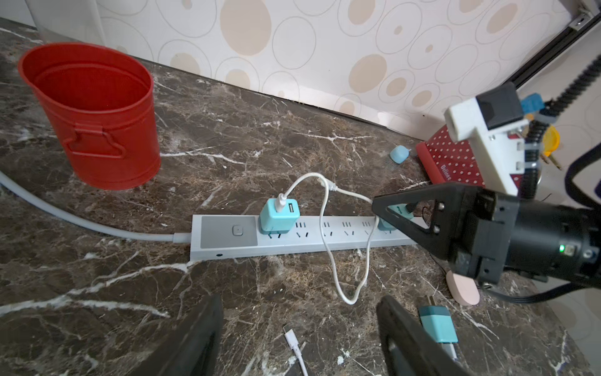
State the lateral offset of the power strip with respect to the gripper tips. Report lengths in centimeters. A rough figure will do. Just the number. Positive means right.
-9
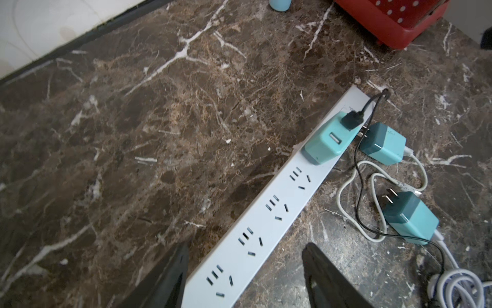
State the lateral offset of the teal charger at (x=407, y=214) with respect to the gripper tips. Report lengths in centimeters. A rough figure will do. Just the number. Count right as positive.
20
